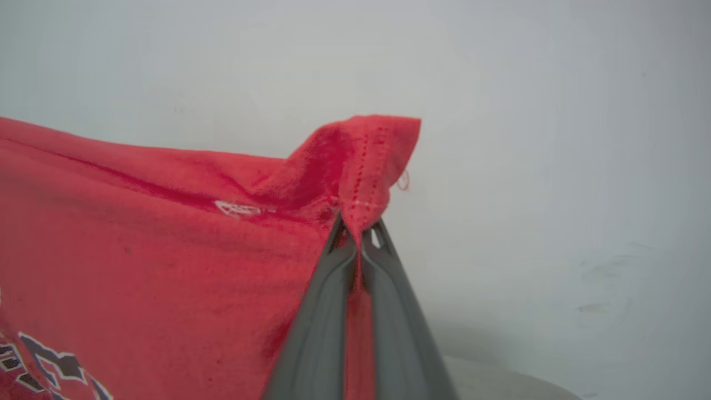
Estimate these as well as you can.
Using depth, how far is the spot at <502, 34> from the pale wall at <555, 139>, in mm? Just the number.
157

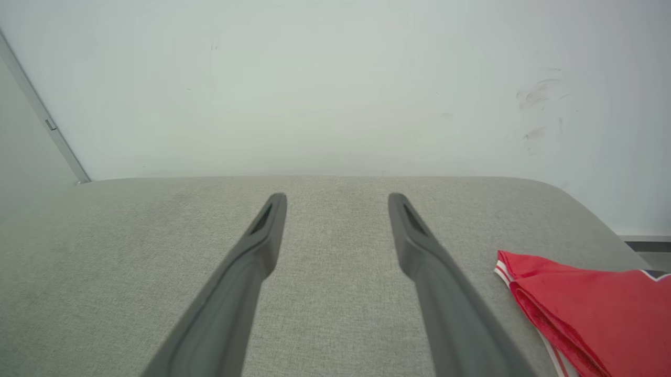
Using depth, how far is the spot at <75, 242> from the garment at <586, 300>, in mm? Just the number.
648

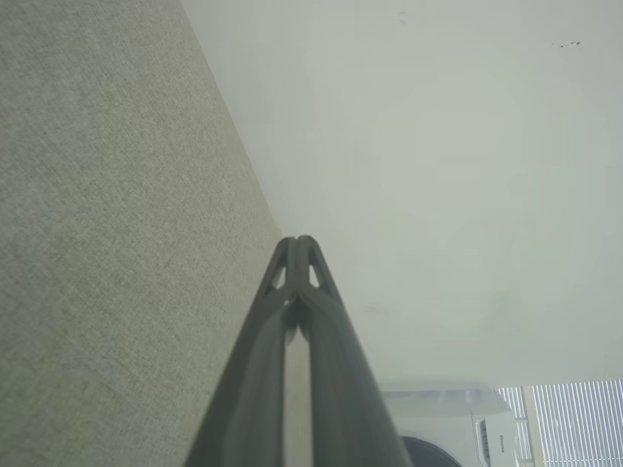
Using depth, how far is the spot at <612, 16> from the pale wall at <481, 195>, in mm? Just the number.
349

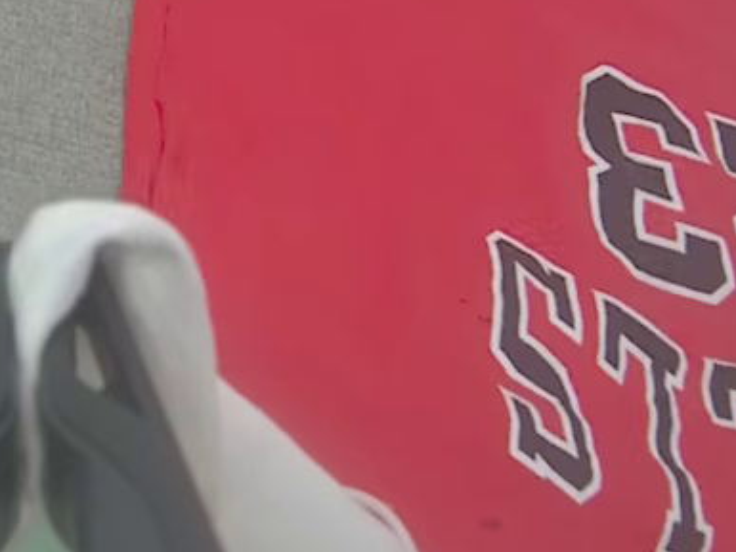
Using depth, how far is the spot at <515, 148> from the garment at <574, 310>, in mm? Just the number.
55

